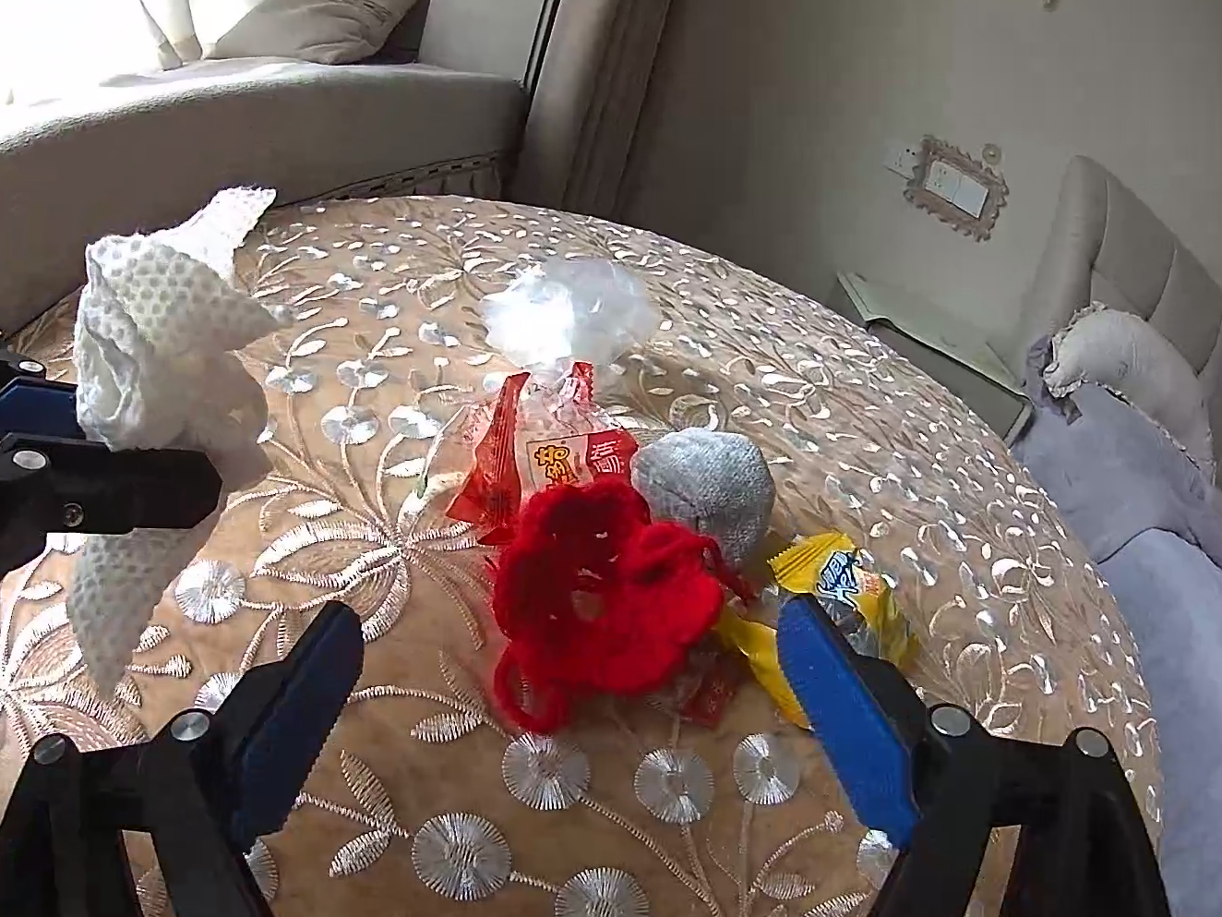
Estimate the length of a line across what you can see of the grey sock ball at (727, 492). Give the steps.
Real span ≈ 5.3 cm
Endpoints: (648, 443), (770, 520)
Span in pixels = √((770 - 648)² + (520 - 443)²) = 144 px
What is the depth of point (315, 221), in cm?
40.1
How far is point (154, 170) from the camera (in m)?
0.295
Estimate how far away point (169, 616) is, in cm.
14.1
